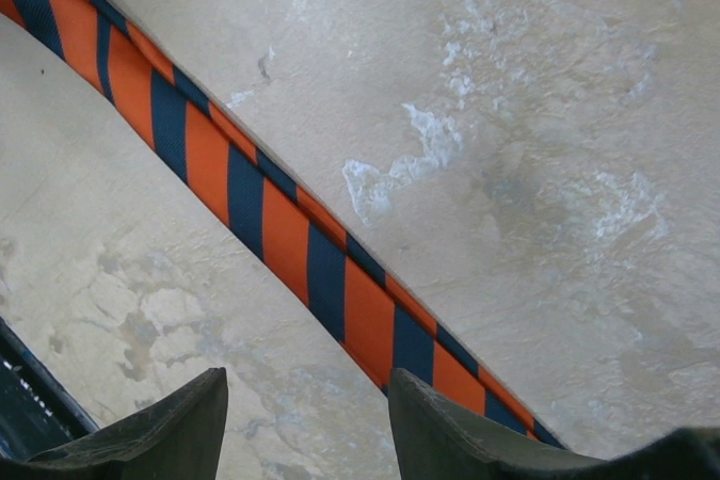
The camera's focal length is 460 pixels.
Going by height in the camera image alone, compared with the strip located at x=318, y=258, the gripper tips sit lower.
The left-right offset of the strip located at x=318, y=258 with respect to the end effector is 6 millimeters to the right.
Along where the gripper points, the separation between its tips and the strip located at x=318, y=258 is 85 millimeters.
